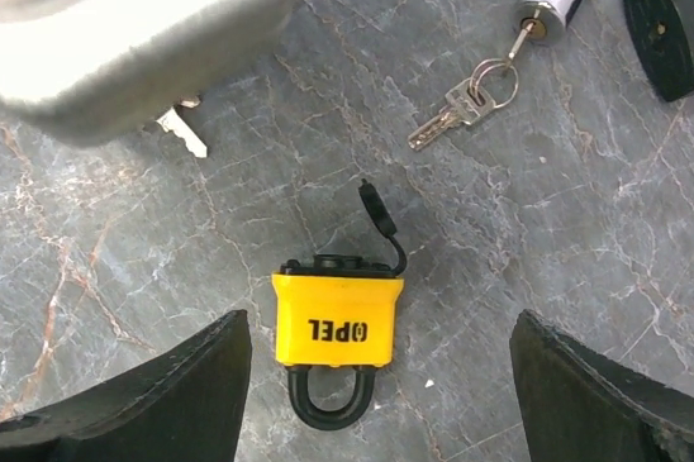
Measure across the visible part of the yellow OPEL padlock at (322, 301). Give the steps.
True size: about 4.5 cm
Edge pixels: (276, 294), (395, 313)
Size in pixels = sqrt((395 - 276)^2 + (313 - 294)^2) = 121 px
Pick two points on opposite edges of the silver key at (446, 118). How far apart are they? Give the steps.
True size: about 4.0 cm
Edge pixels: (410, 146), (485, 90)
Size in pixels = sqrt((485 - 410)^2 + (146 - 90)^2) = 94 px
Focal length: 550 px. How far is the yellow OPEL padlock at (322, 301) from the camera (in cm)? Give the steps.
Depth = focal length * true size / size in pixels = 550 * 4.5 / 121 = 20.5 cm
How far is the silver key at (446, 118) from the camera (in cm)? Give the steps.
Depth = focal length * true size / size in pixels = 550 * 4.0 / 94 = 23.4 cm
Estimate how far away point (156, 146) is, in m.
0.225
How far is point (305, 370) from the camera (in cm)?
20.7
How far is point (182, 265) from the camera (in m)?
0.223
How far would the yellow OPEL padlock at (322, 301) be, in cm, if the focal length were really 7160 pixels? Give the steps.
Depth = focal length * true size / size in pixels = 7160 * 4.5 / 121 = 266.3 cm
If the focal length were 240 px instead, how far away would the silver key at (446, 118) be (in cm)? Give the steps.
Depth = focal length * true size / size in pixels = 240 * 4.0 / 94 = 10.2 cm
